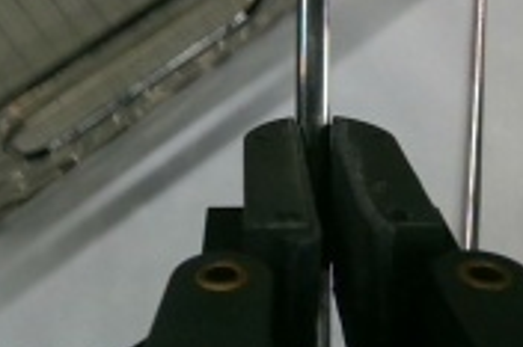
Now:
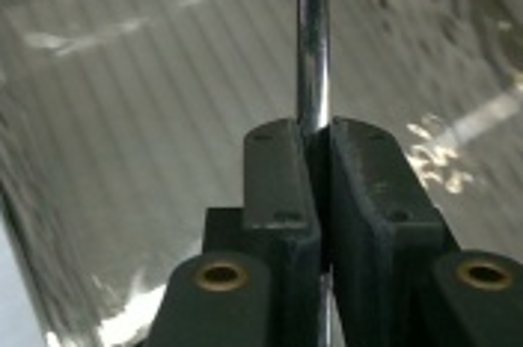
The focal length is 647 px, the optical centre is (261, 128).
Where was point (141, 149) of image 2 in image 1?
out of view
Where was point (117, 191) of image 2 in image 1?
out of view
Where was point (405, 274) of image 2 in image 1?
on the gripper
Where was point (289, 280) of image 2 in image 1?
on the gripper
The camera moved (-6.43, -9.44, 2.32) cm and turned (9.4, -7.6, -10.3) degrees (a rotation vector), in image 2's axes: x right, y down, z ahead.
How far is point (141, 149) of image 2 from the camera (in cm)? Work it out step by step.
Match in image 1: out of view, so can't triangulate
Estimated depth ≈ 25.2 cm
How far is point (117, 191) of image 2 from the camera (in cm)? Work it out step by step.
Match in image 1: out of view, so can't triangulate
Estimated depth ≈ 24.5 cm
